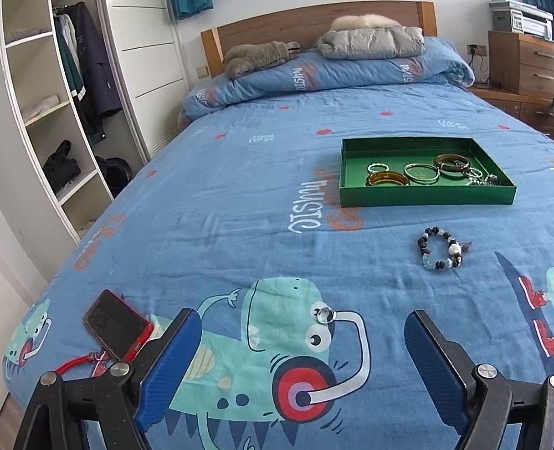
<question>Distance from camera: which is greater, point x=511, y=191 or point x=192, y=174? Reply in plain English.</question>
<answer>Given point x=511, y=191 and point x=192, y=174, the farther one from the lens is point x=192, y=174.</answer>
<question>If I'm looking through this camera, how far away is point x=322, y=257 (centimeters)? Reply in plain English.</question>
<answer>Point x=322, y=257 lies at roughly 35.4 centimetres from the camera.</answer>
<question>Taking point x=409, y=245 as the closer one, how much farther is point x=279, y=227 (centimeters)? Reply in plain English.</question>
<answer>With point x=409, y=245 set to zero depth, point x=279, y=227 sits at 9.3 centimetres.</answer>
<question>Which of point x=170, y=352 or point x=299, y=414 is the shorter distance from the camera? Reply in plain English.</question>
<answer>Checking point x=170, y=352 against point x=299, y=414, the one with less depth is point x=170, y=352.</answer>
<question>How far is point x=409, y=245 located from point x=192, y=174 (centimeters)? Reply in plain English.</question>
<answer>The estimated distance from point x=192, y=174 to point x=409, y=245 is 56.3 centimetres.</answer>
